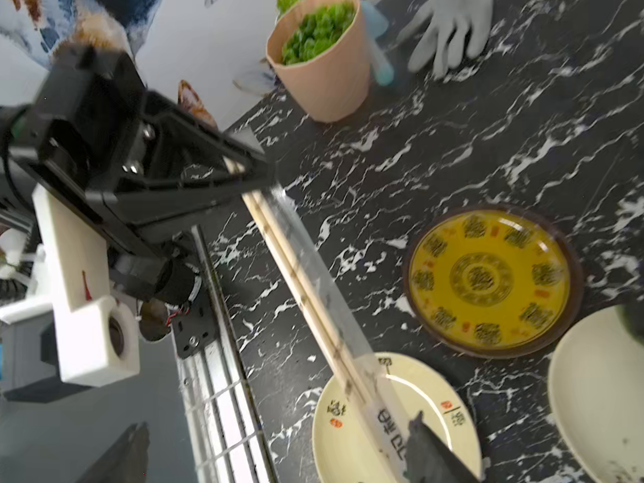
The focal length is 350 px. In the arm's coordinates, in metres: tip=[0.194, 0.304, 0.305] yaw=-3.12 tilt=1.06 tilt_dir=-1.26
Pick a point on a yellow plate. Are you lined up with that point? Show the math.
Yellow plate: at (492, 267)
Where the gripper would land if lowered straight down: (428, 458)
Gap right in the image ≈ 0.094 m
Gap up in the image ≈ 0.157 m
Image right, in the arm's axes = (cos(yaw), sin(yaw)) = (cos(-3.12), sin(-3.12)) = (-1.000, -0.022)
Image up, in the arm's axes = (-sin(yaw), cos(yaw)) = (0.022, -1.000)
Move = gap right · image right + gap up · image up = 0.094 · (-1.000, -0.022) + 0.157 · (0.022, -1.000) = (-0.091, -0.159) m
New position = tip + move = (0.194, 0.304) + (-0.091, -0.159) = (0.103, 0.145) m
Distance to move = √((-0.091)² + (-0.159)²) = 0.183 m
Lined up (within 0.02 m)? 0.183 ≥ 0.02, so no
